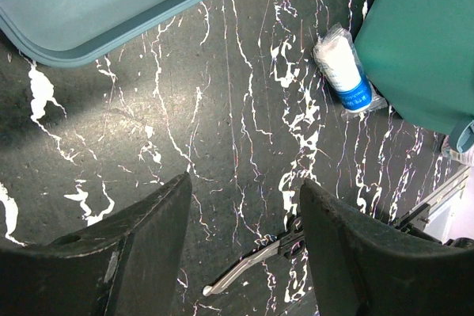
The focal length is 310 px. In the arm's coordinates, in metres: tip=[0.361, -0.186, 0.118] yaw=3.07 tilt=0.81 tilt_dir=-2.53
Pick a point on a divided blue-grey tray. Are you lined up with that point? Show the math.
Divided blue-grey tray: pixel (73, 5)
Where the gripper would land if lowered straight down: (158, 128)
Gap right in the image ≈ -0.041 m
Gap up in the image ≈ 0.079 m
Image right, in the arm's axes = (cos(yaw), sin(yaw)) = (cos(3.07), sin(3.07)) = (-0.997, 0.072)
Image up, in the arm's axes = (-sin(yaw), cos(yaw)) = (-0.072, -0.997)
Move = gap right · image right + gap up · image up = -0.041 · (-0.997, 0.072) + 0.079 · (-0.072, -0.997) = (0.035, -0.082) m
New position = tip + move = (0.361, -0.186) + (0.035, -0.082) = (0.396, -0.268) m
Length of the move = √(0.035² + (-0.082)²) = 0.089 m
Lined up (within 0.02 m)? 0.089 ≥ 0.02, so no
